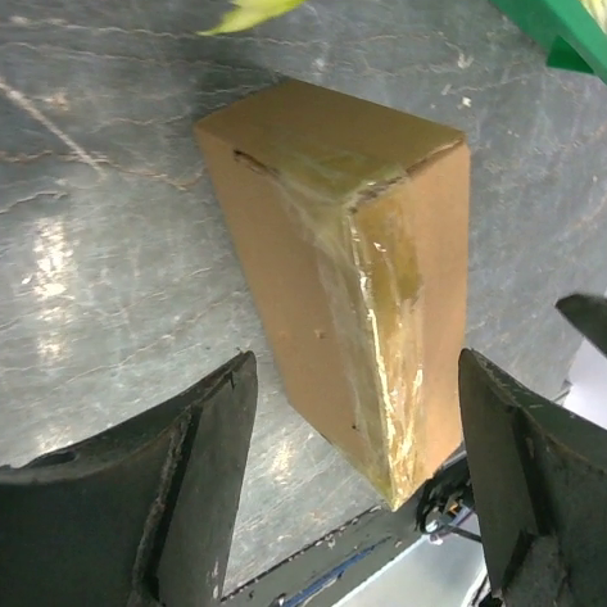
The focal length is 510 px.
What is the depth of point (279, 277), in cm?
20.1
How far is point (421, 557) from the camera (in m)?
0.638
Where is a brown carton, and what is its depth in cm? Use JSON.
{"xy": [343, 190], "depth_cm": 13.7}
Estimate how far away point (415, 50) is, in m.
0.252
